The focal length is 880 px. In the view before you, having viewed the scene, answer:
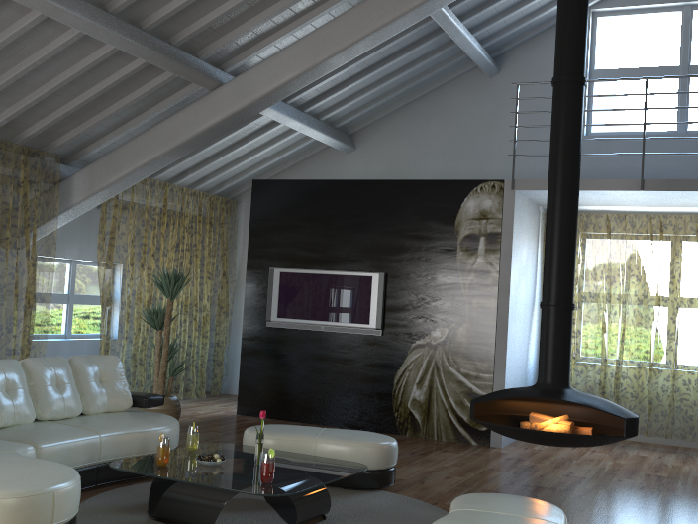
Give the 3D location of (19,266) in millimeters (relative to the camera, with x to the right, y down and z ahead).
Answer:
(-4668, 70, 12367)

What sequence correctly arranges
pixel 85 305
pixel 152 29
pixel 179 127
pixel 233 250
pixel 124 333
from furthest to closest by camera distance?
1. pixel 233 250
2. pixel 124 333
3. pixel 85 305
4. pixel 179 127
5. pixel 152 29

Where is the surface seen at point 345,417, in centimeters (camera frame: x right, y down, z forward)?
(-4, 162, 913)

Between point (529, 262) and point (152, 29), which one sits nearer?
point (152, 29)

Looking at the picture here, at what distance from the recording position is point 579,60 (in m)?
6.31

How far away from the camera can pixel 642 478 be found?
24.0 feet

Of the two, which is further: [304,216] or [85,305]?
[85,305]

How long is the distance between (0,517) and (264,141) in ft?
23.4

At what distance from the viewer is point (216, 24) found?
7621 millimetres

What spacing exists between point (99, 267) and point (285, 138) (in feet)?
26.2

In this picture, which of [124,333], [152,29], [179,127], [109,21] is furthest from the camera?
[124,333]

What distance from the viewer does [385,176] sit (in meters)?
10.9

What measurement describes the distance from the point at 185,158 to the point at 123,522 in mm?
5808

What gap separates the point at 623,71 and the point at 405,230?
3.28m

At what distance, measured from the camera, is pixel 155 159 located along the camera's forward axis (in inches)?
331

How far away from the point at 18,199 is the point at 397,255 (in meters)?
6.73

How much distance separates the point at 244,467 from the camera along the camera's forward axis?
5112 millimetres

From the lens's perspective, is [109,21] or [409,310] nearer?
[109,21]

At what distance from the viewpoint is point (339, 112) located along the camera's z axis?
10474mm

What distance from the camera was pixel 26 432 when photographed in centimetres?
530

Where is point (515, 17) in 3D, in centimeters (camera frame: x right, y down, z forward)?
(184, -271, 976)

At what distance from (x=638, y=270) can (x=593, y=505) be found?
28.7ft

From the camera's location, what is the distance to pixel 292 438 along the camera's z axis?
6119 mm
